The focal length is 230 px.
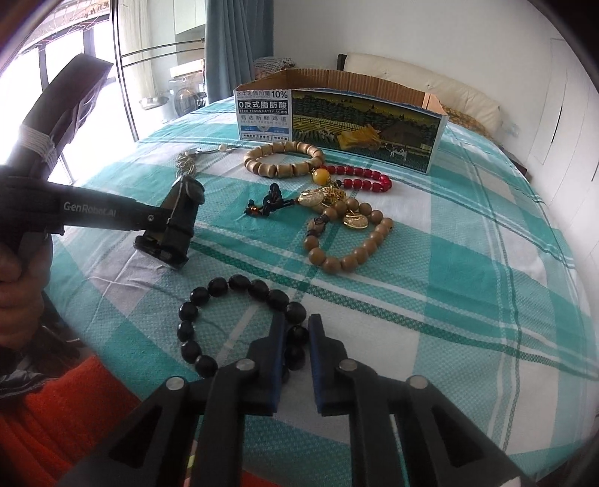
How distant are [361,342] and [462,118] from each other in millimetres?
2396

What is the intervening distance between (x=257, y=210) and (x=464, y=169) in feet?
1.115

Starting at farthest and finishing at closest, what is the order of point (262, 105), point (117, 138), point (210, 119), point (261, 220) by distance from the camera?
point (117, 138) > point (210, 119) > point (262, 105) > point (261, 220)

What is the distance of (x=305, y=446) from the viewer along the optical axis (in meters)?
0.082

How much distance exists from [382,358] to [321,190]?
13.7 centimetres

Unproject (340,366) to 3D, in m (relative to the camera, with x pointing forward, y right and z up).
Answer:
(0.071, 0.015, -0.036)

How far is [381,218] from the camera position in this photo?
0.582 ft

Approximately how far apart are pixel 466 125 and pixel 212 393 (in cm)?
241.7

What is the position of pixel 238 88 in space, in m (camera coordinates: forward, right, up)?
(0.264, -0.083, 0.251)

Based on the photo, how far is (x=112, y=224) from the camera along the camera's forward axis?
9.1 cm

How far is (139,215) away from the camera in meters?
0.111

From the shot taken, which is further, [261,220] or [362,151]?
[362,151]

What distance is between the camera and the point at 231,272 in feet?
0.498

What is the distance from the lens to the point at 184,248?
137mm

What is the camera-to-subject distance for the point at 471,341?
0.113 meters

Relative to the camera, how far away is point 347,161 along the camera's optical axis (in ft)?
0.849

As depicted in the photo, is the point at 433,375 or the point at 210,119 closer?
the point at 433,375

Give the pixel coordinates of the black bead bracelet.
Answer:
[240, 318]

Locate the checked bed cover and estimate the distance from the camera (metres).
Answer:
(468, 262), 0.157 metres
